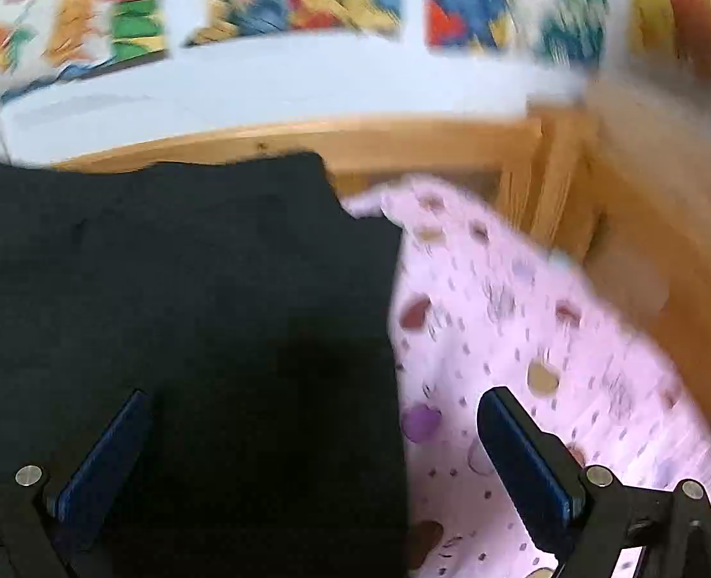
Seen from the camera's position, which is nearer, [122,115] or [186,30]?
[186,30]

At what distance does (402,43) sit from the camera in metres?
0.363

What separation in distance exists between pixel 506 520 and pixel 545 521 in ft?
0.132

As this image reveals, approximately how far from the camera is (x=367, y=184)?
0.395 meters

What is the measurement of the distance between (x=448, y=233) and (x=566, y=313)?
3.04 inches

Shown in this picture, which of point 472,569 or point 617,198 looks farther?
point 617,198

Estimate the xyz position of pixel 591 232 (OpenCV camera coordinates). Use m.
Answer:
(0.270, -0.061, 0.392)

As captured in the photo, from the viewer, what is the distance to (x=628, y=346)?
150 mm

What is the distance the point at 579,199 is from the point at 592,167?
42mm

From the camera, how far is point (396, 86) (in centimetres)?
39.3

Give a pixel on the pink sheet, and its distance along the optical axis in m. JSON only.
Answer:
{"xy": [534, 358], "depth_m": 0.144}

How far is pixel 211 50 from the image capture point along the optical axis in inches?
13.30

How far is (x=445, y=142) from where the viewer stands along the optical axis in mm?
377

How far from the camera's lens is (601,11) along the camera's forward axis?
0.337m

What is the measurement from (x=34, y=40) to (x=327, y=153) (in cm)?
37.3

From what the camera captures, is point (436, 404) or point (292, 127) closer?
point (436, 404)

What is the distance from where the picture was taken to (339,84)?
385 millimetres

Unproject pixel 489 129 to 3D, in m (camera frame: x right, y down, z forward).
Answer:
(0.142, -0.163, 0.373)
